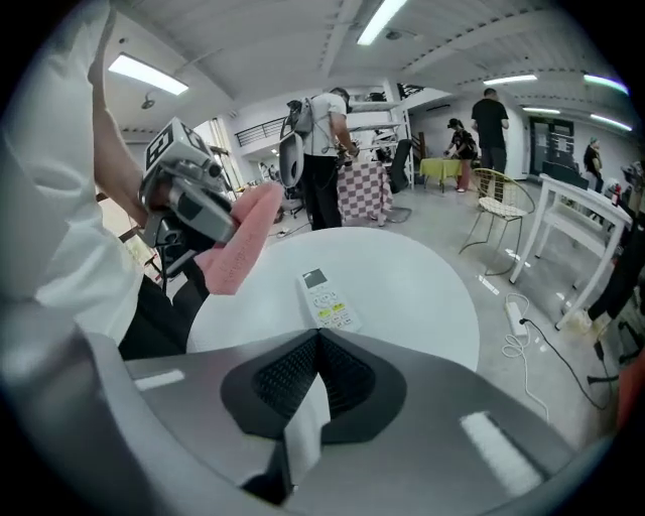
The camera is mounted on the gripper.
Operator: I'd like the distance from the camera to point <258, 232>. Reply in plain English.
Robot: Close to 5.2 inches.
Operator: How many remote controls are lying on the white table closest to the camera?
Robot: There is one remote control on it.
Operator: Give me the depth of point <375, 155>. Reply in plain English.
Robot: Approximately 125.0 inches.
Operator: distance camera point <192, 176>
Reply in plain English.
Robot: The camera is 5.7 inches from point <192, 176>.
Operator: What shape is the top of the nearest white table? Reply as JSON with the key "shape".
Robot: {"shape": "round"}
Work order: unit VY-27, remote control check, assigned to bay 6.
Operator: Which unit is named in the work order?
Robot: Unit VY-27
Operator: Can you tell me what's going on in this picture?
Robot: In a large, bright indoor space, a gripper's camera looks over a white table with a remote control on it, while someone on the left holds a device by a pink cloth and other people stand at tables in the background.
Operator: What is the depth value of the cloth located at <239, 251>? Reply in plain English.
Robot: About 5.0 inches from the camera.
